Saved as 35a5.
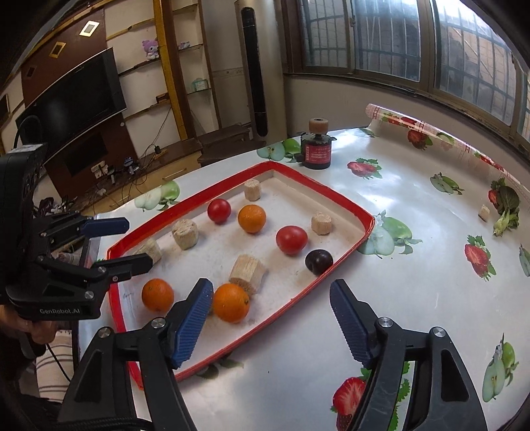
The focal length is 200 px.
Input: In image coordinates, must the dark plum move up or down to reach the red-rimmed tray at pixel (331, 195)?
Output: up
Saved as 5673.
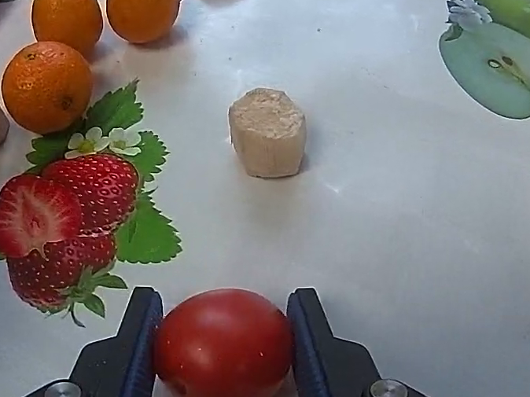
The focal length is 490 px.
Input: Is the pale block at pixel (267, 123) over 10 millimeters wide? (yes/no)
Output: yes
